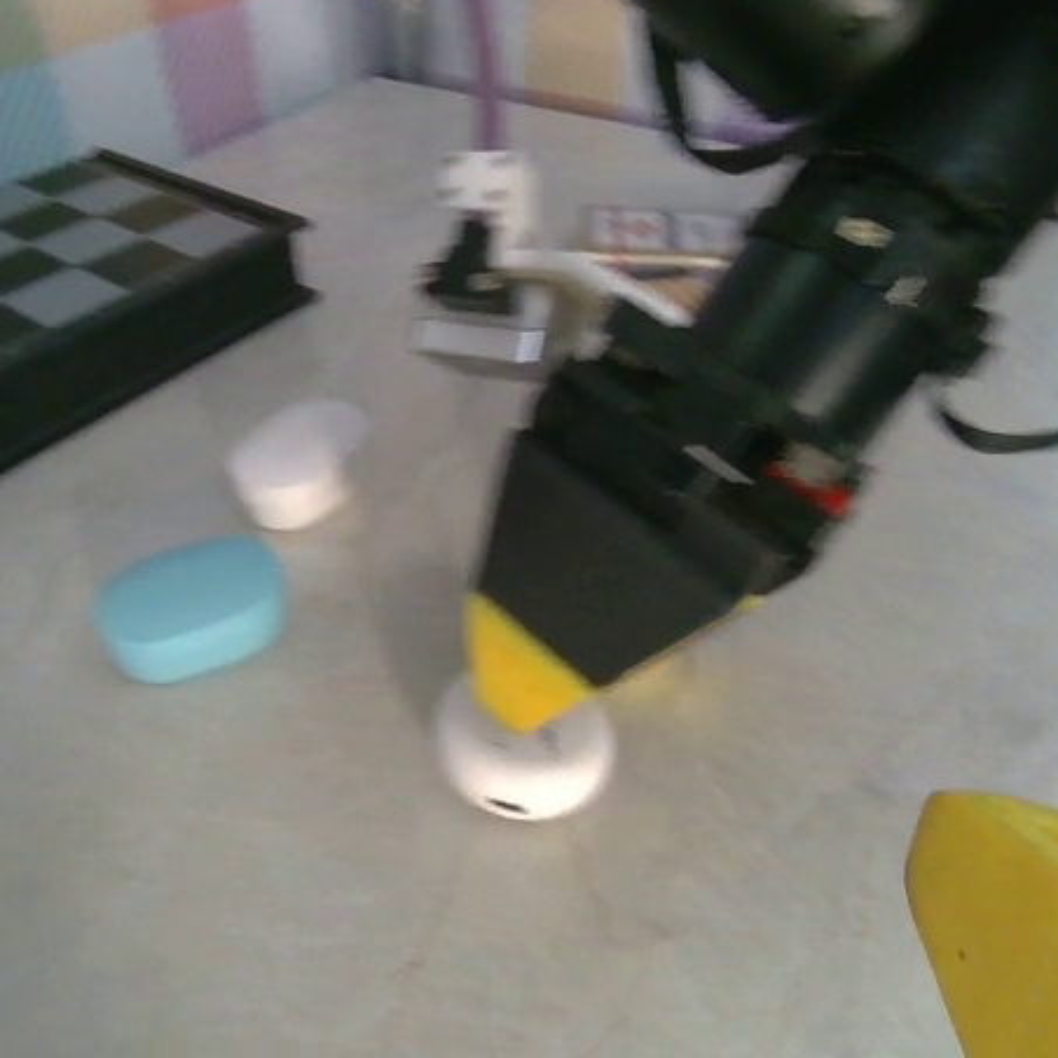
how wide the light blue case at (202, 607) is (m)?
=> I'd say 0.057 metres.
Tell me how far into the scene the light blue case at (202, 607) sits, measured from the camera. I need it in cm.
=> About 28.4 centimetres.
